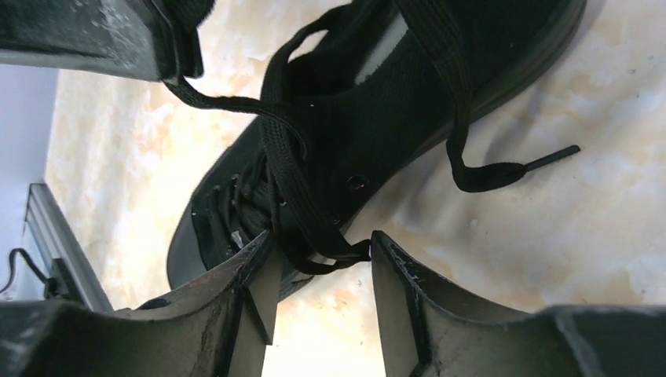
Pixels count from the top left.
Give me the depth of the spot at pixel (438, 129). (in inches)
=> 4.8 inches
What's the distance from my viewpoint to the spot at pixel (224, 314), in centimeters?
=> 7.5 centimeters
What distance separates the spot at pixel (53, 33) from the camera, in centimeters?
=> 8.3 centimeters
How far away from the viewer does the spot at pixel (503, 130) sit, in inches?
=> 5.3 inches
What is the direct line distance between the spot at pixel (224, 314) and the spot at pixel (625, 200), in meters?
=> 0.129 meters
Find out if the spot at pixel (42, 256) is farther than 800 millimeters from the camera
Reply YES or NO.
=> NO
